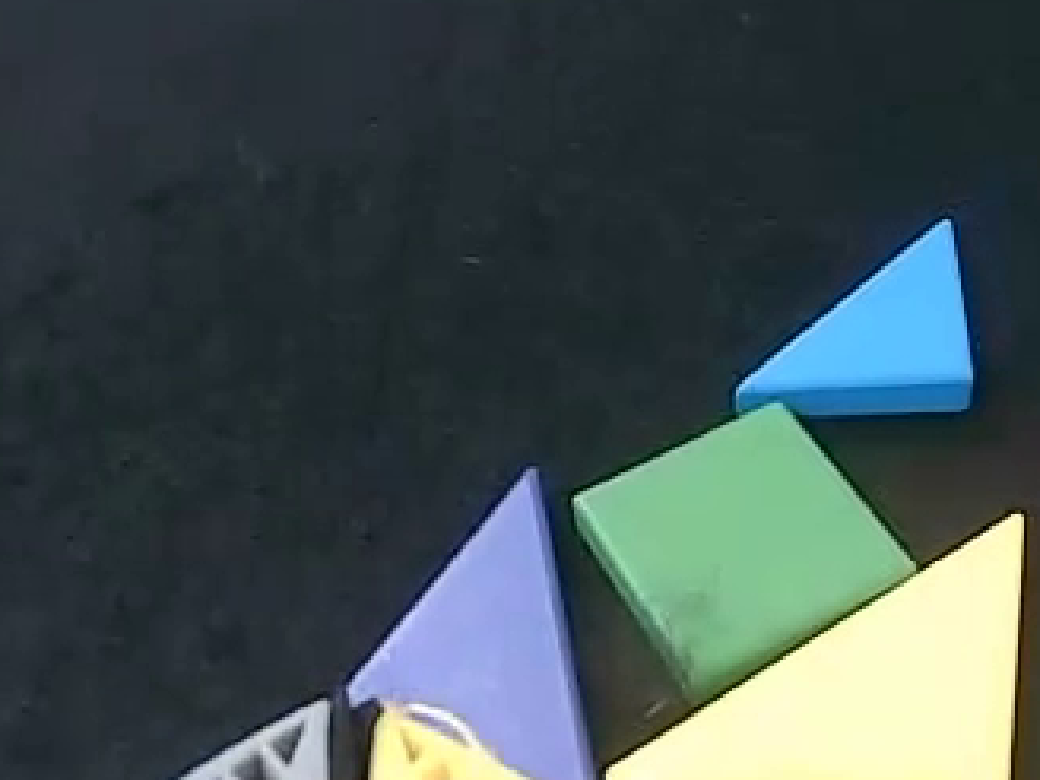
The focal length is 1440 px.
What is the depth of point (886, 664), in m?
0.185
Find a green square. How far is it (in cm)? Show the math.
Pixel: (740, 543)
Edge pixels: (629, 605), (841, 476)
Apparent size = √((841 − 629)² + (605 − 476)²) = 248 px
True size ≈ 3.5 cm
Depth = focal length × true size / apparent size = 1440 × 3.5 / 248 = 20.3 cm
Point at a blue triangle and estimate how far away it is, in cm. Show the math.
Pixel: (886, 353)
Edge pixels: (835, 305), (920, 411)
Apparent size = √((920 − 835)² + (411 − 305)²) = 136 px
True size ≈ 2.1 cm
Depth = focal length × true size / apparent size = 1440 × 2.1 / 136 = 22.2 cm
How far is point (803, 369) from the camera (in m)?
0.214
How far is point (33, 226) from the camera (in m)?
0.272
